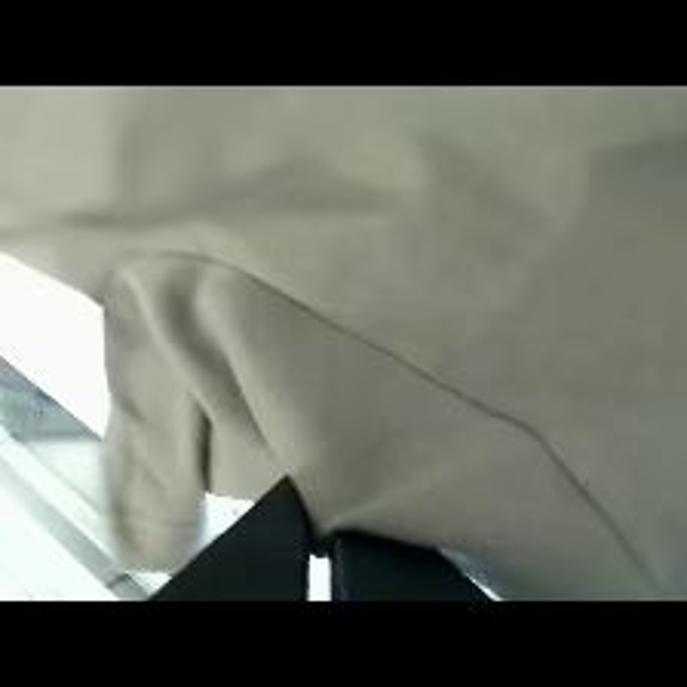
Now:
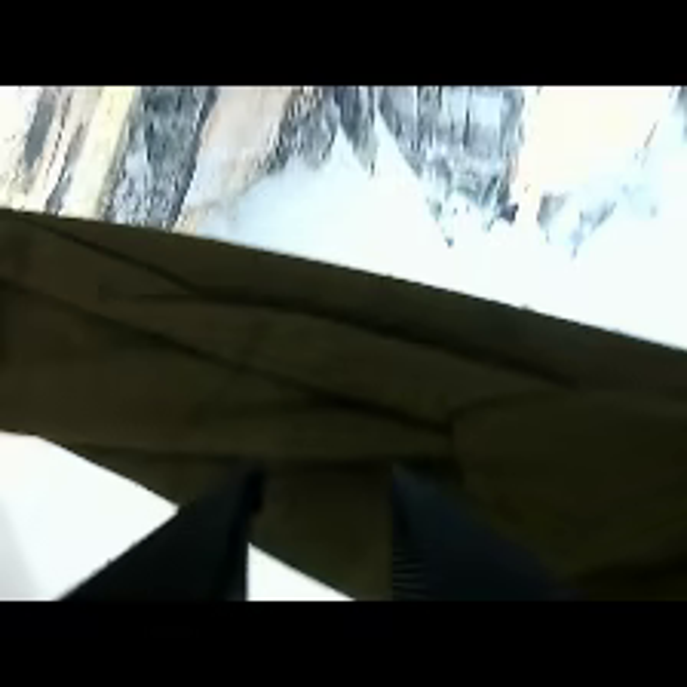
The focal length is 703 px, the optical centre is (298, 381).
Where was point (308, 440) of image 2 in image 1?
out of view
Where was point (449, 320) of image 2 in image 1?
out of view
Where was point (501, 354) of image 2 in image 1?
out of view
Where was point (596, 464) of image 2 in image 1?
out of view
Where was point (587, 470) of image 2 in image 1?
out of view
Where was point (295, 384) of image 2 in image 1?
out of view
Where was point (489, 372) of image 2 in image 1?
out of view
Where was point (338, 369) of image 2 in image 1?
out of view
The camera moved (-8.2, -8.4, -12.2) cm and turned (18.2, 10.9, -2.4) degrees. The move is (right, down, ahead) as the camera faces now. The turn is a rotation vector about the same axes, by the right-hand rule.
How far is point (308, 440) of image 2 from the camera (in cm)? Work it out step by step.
In image 1: out of view, so can't triangulate
Estimated depth ≈ 33.6 cm
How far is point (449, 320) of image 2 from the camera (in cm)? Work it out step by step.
In image 1: out of view, so can't triangulate
Estimated depth ≈ 33.5 cm
